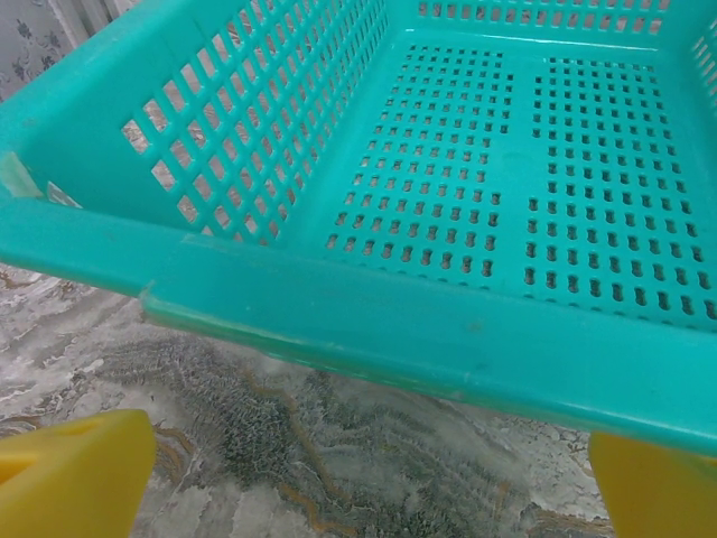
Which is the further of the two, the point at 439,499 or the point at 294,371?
the point at 294,371

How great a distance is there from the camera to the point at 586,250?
0.196 metres

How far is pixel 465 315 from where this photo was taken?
0.065m

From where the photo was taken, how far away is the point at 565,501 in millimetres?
141

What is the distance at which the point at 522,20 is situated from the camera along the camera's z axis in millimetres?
309

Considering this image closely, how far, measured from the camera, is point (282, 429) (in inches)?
6.19

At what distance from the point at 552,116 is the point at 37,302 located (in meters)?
0.287

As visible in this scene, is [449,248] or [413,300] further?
[449,248]

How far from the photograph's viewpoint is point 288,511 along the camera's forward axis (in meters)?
0.141

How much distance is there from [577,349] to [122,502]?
87mm

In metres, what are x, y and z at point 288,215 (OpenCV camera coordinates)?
(-0.035, -0.025, 0.203)

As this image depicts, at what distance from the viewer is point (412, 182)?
229 mm

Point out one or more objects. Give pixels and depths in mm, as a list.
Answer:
- teal basket (370, 325): 65 mm

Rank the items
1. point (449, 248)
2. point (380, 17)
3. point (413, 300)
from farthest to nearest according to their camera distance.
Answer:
point (380, 17) > point (449, 248) > point (413, 300)

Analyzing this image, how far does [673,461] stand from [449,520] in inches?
3.47

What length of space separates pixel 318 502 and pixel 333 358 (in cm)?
10.1

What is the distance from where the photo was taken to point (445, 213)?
0.702 feet

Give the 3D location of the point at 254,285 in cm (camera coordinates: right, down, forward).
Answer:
(-1.8, 0.2, 7.1)
